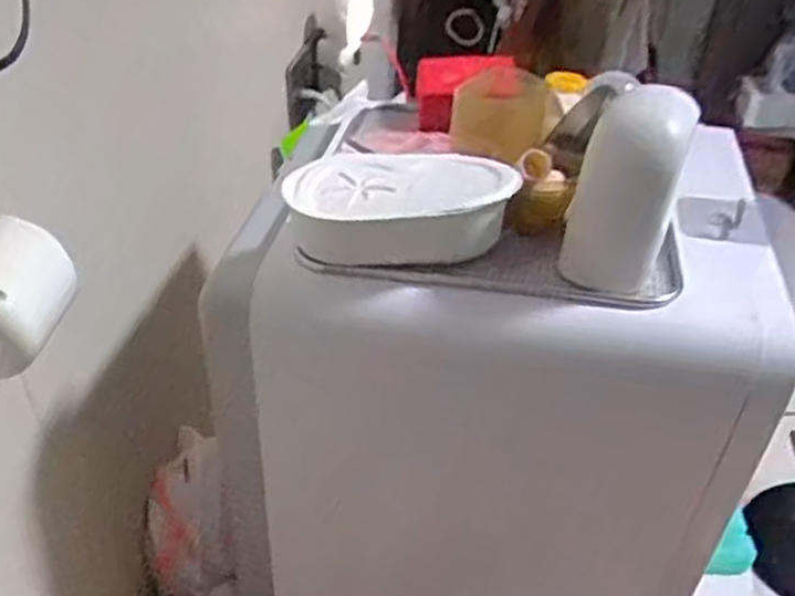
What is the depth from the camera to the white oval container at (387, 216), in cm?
49.1
